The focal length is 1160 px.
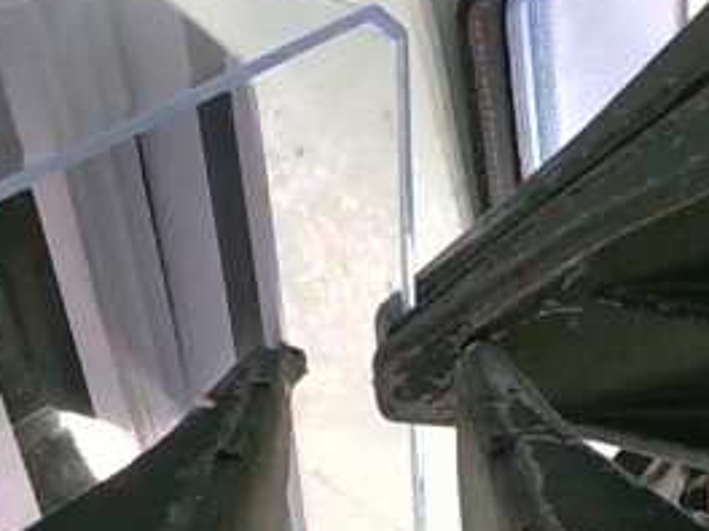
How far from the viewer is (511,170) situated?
0.874 feet

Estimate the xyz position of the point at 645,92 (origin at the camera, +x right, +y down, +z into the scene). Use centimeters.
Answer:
(3.5, -2.1, 13.9)

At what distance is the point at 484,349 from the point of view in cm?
13.8

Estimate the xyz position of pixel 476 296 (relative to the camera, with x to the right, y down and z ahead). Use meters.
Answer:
(0.015, 0.004, 0.145)

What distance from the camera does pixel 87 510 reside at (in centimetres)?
9.2

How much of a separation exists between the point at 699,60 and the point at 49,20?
8.6 cm

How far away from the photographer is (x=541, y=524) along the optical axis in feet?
0.284

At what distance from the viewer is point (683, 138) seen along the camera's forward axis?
0.128m

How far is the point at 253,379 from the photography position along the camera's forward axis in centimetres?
12.8

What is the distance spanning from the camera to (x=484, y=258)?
0.481 ft

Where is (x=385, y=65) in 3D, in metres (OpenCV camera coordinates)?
(0.006, -0.041, 0.233)

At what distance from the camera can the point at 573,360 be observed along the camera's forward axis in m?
0.149

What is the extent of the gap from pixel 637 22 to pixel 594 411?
0.510 feet

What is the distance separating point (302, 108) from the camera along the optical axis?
0.722 ft
